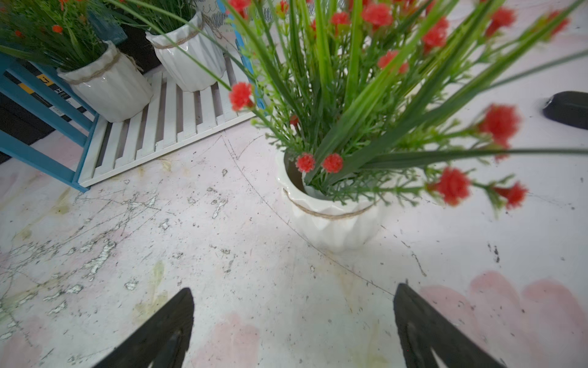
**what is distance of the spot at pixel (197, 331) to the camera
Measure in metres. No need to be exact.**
0.18 metres, roughly.

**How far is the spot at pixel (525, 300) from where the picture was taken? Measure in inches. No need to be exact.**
6 inches from the camera.

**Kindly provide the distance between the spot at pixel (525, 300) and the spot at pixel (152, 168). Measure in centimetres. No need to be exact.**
Estimated: 41 centimetres.

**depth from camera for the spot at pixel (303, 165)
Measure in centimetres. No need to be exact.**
11 centimetres, roughly.

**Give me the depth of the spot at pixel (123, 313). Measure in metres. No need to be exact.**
I'd say 0.20 metres.

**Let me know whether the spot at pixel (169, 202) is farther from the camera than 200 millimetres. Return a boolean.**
true

